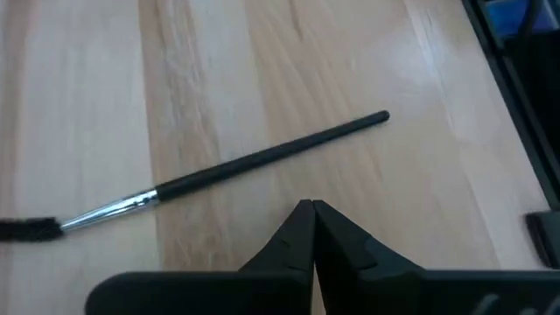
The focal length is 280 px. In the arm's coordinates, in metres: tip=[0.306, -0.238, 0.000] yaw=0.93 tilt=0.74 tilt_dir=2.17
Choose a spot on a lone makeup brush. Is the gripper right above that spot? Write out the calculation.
Lone makeup brush: pixel (220, 171)
Spot straight below the gripper: (305, 211)
Error right in the image ≈ -0.034 m
Error up in the image ≈ 0.014 m
Image right, in the arm's axes = (cos(yaw), sin(yaw)) = (cos(0.93), sin(0.93)) = (0.598, 0.802)
Image up, in the arm's axes = (-sin(yaw), cos(yaw)) = (-0.802, 0.598)
Move = error right × image right + error up × image up = -0.034 × (0.598, 0.802) + 0.014 × (-0.802, 0.598) = (-0.032, -0.019) m
New position = tip + move = (0.306, -0.238) + (-0.032, -0.019) = (0.274, -0.257) m
Distance to move = √((-0.032)² + (-0.019)²) = 0.037 m
Lined up (within 0.02 m)? 0.037 ≥ 0.02, so no
